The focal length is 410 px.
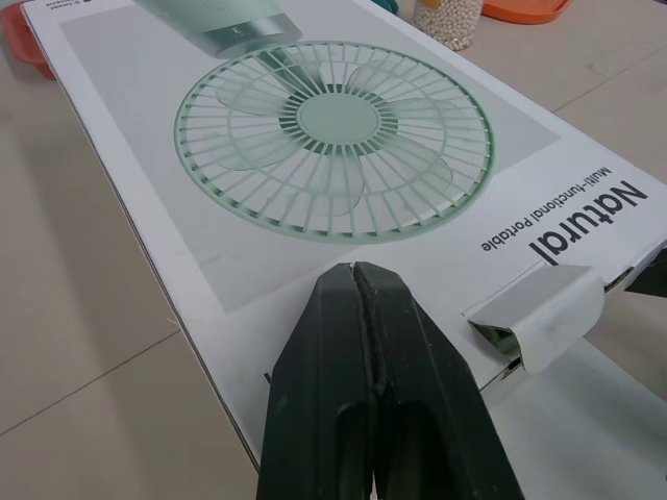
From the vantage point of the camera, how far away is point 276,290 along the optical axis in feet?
0.341

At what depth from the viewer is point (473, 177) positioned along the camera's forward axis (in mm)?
133

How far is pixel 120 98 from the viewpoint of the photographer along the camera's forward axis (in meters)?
0.146

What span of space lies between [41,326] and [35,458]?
0.063 metres

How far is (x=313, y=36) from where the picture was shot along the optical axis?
0.181 m

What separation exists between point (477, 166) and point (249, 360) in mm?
96

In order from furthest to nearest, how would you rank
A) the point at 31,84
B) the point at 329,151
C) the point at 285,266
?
the point at 31,84
the point at 329,151
the point at 285,266

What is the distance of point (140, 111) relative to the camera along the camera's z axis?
0.464 feet

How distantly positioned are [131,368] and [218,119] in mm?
117

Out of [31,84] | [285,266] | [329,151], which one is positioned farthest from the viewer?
[31,84]

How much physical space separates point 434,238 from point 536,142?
63 millimetres

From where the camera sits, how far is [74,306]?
20.3 cm

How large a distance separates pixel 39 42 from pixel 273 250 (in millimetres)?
147

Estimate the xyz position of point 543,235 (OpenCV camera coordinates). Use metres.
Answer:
(0.062, -0.004, 0.121)

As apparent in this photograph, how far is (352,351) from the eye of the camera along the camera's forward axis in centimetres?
6.5

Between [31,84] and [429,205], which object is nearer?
[429,205]

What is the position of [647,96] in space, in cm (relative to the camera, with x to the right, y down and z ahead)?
(27.0, -13.3, 34.9)

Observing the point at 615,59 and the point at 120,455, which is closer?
the point at 120,455

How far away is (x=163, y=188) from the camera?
0.397 ft

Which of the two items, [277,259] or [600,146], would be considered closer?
[277,259]

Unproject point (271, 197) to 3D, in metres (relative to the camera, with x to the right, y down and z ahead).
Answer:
(-0.018, -0.016, 0.122)

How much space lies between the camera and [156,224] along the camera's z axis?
0.113m

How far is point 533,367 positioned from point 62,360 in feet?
0.633
